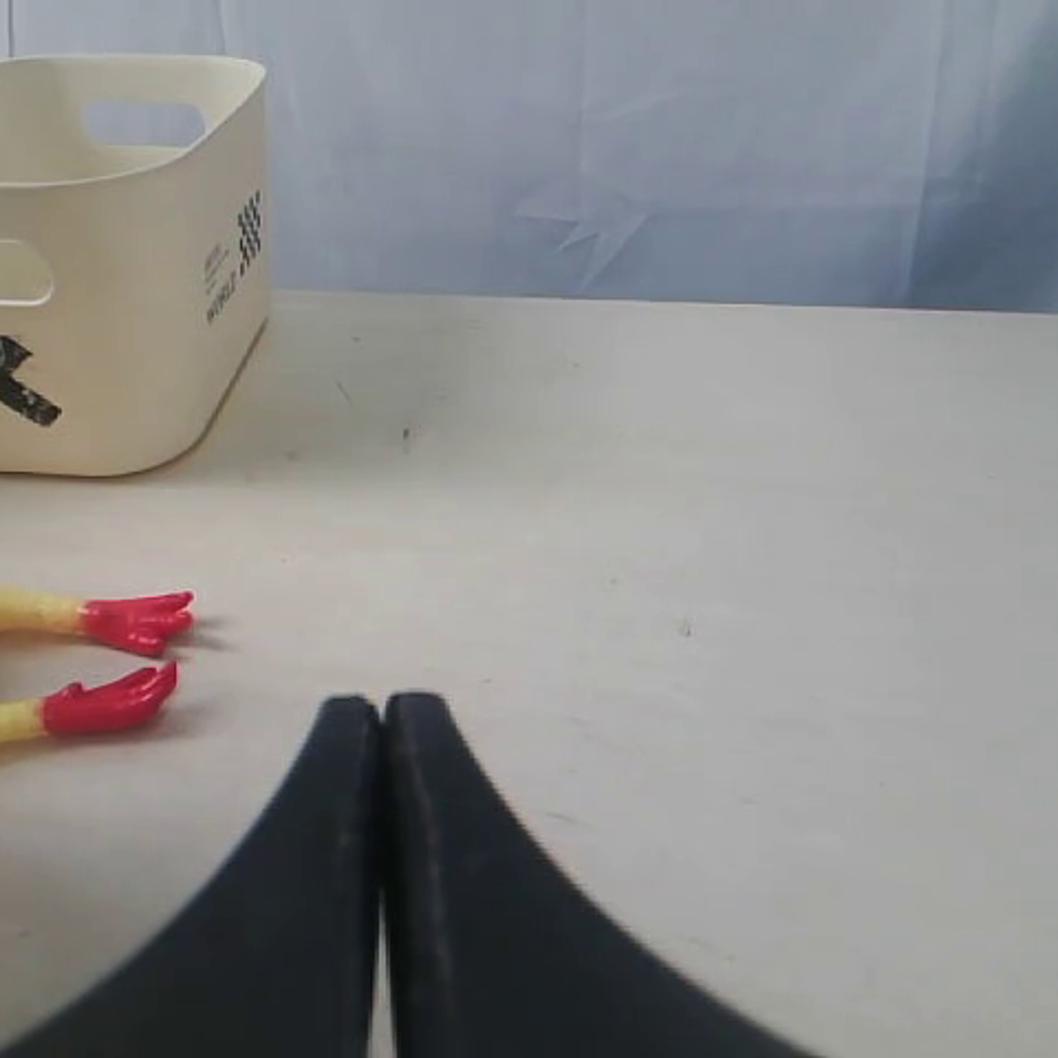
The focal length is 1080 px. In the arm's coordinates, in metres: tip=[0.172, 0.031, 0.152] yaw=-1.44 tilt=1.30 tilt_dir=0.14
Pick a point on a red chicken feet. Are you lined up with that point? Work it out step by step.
Red chicken feet: pixel (113, 706)
Spot straight below the gripper: below the image
Gap right in the image ≈ -0.089 m
Gap up in the image ≈ 0.173 m
Image right, in the arm's axes = (cos(yaw), sin(yaw)) = (cos(-1.44), sin(-1.44)) = (0.130, -0.991)
Image up, in the arm's axes = (-sin(yaw), cos(yaw)) = (0.991, 0.130)
Move = gap right × image right + gap up × image up = -0.089 × (0.130, -0.991) + 0.173 × (0.991, 0.130) = (0.160, 0.111) m
Goal = tip + move = (0.172, 0.031) + (0.160, 0.111) = (0.332, 0.142) m
Length of the move = √(0.160² + 0.111²) = 0.195 m
Lined up (within 0.02 m)? 0.195 ≥ 0.02, so no
